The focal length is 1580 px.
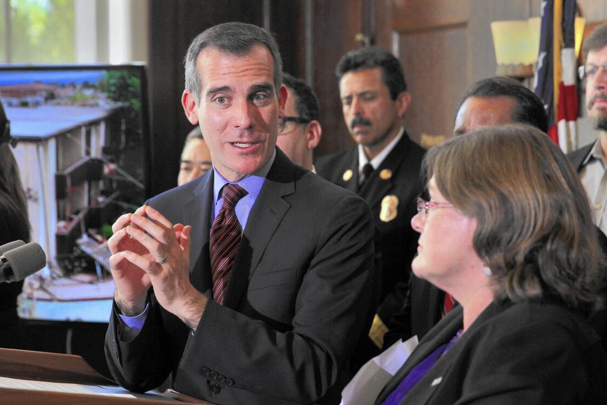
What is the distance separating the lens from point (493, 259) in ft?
9.59

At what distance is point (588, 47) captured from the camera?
6424 millimetres

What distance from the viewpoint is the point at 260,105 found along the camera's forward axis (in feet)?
12.8

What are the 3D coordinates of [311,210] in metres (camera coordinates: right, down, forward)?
(0.02, 0.02, 3.77)

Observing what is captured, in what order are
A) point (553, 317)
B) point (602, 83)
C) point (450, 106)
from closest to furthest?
1. point (553, 317)
2. point (602, 83)
3. point (450, 106)

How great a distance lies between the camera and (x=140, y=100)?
7281mm

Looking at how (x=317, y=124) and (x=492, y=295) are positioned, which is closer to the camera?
(x=492, y=295)

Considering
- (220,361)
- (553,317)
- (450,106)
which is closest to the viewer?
(553,317)

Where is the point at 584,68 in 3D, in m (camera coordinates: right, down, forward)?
(1.20, -0.57, 6.74)

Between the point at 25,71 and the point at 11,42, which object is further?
the point at 11,42

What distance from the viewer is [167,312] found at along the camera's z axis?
381 centimetres

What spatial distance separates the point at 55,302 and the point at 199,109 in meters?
3.34

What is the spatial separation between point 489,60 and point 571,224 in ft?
20.0

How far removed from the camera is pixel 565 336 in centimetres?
270

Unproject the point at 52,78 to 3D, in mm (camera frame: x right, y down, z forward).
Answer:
(-1151, -567, 7248)

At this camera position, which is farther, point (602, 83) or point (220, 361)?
point (602, 83)

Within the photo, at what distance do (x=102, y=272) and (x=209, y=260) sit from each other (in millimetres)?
3486

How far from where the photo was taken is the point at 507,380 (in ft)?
8.59

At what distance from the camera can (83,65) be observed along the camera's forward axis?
726 centimetres

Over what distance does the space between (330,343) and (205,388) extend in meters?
0.30

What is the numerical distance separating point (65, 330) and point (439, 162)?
4617mm

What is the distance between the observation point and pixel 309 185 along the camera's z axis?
391 centimetres

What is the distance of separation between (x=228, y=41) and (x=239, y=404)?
35.5 inches
